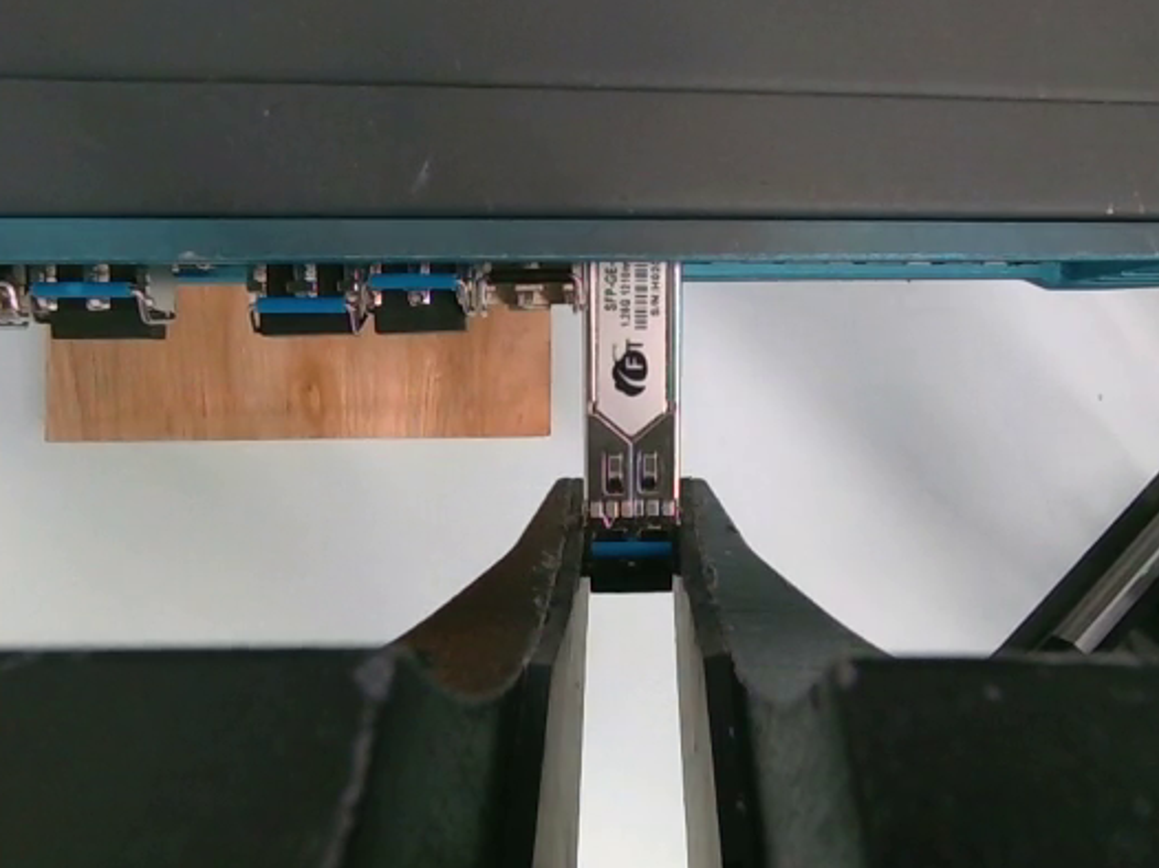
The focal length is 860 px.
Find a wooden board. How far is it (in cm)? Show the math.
Position in the image: (219, 382)
Edges: (49, 363), (549, 363)
Size in the image = 549 - 49 = 500 px
True size: about 22.0 cm
Distance from the camera = focal length * true size / size in the image = 860 * 22.0 / 500 = 37.8 cm
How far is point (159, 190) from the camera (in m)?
0.099
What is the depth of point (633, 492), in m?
0.124
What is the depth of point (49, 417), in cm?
37.6
